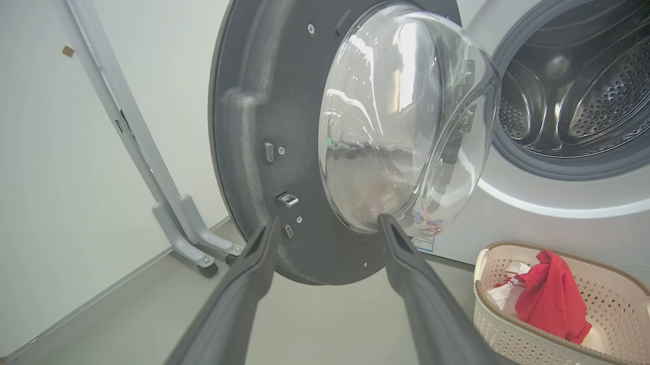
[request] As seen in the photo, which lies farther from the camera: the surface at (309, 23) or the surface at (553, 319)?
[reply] The surface at (553, 319)
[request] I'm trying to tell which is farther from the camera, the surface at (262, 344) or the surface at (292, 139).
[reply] The surface at (262, 344)
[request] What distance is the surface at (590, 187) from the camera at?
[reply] 42.1cm
